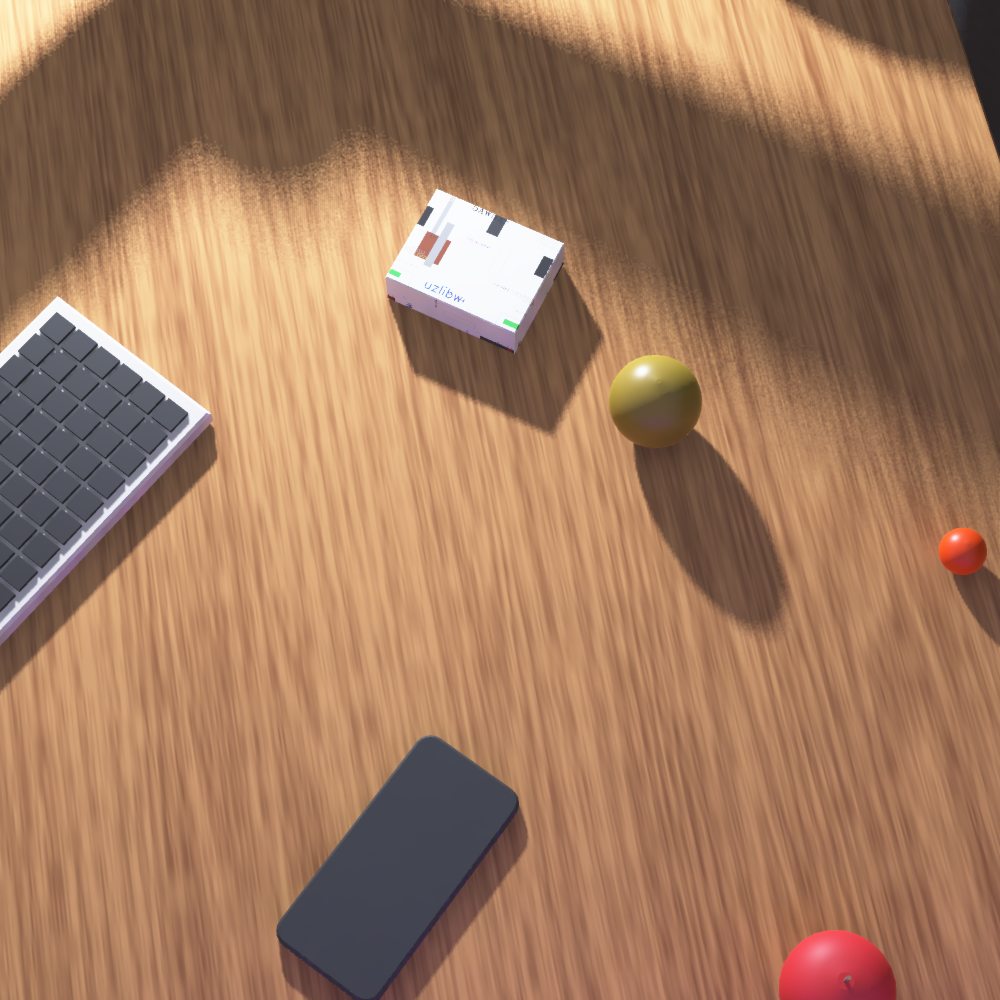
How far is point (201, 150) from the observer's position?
1333mm

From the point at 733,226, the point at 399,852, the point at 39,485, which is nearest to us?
the point at 399,852

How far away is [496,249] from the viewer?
1272 millimetres

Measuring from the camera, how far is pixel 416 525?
1.232m

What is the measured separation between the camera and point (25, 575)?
3.941 ft

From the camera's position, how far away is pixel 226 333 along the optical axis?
128.2 centimetres

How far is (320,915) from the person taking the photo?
1.133 metres

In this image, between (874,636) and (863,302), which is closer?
(874,636)

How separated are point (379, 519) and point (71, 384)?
0.209m

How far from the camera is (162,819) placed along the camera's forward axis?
1.162 meters

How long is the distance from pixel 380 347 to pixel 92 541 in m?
0.217

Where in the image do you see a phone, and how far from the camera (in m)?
(397,869), 1.143 m

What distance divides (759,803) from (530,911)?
0.479ft

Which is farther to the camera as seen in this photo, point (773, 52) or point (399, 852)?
point (773, 52)

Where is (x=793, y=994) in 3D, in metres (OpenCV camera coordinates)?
(0.157, 0.264, 1.080)

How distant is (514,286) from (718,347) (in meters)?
0.135

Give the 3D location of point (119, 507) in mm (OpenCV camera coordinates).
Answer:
(-230, 5, 1222)

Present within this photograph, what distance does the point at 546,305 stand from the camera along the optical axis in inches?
50.76
